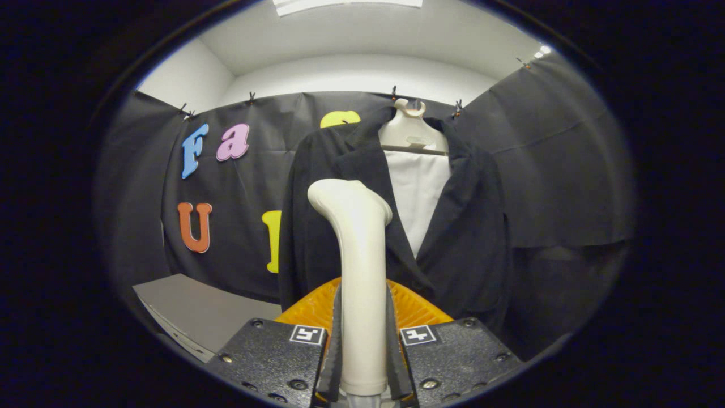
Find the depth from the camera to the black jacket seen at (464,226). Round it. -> Roughly 26 cm
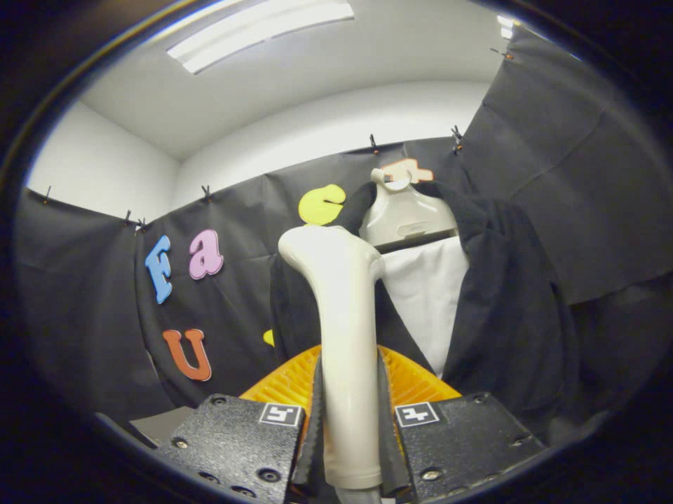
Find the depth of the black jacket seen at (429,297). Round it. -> Roughly 24 cm
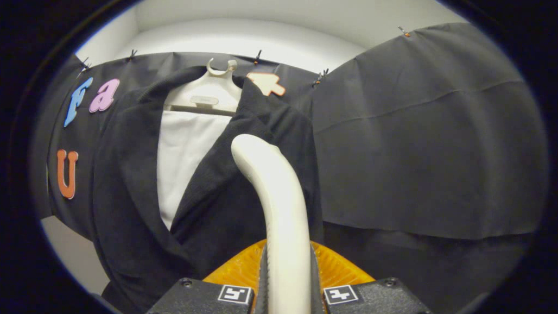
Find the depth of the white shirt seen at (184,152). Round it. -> Roughly 23 cm
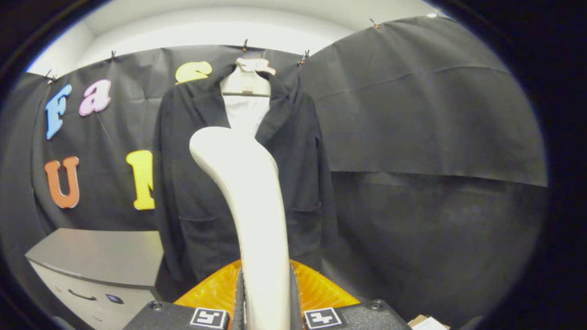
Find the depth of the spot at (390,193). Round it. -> Roughly 44 cm
